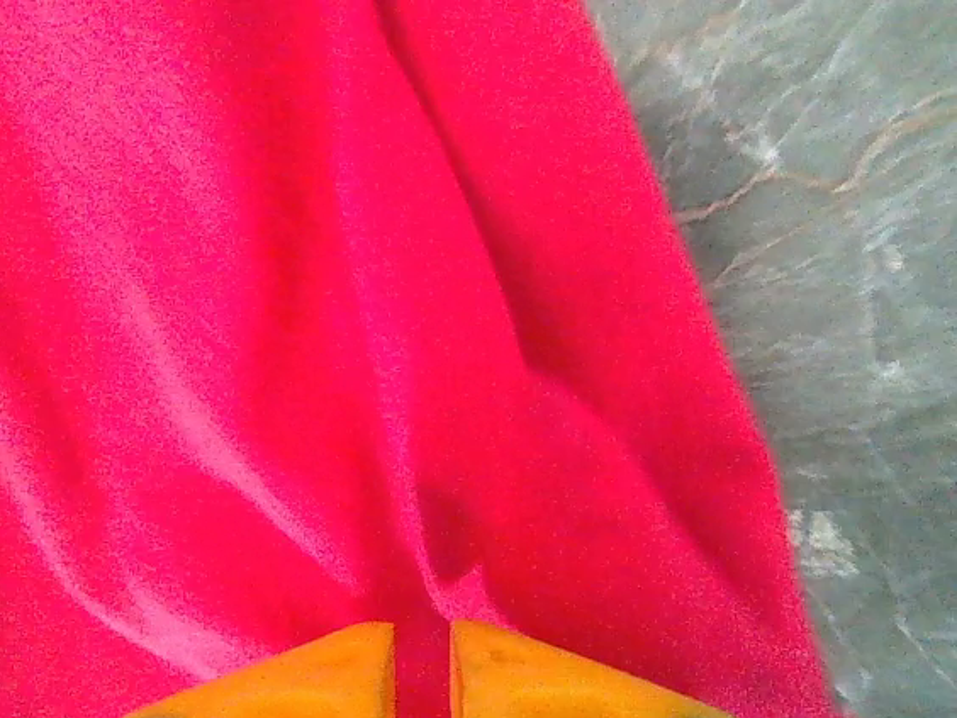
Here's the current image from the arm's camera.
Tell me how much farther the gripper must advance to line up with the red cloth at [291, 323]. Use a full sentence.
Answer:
In the pointing direction, the distance still to close between the jaws and the red cloth at [291, 323] is 2.7 centimetres.
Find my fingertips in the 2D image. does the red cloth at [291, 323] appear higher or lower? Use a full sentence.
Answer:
The red cloth at [291, 323] is higher in the 2D image.
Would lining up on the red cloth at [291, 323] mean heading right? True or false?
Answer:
false
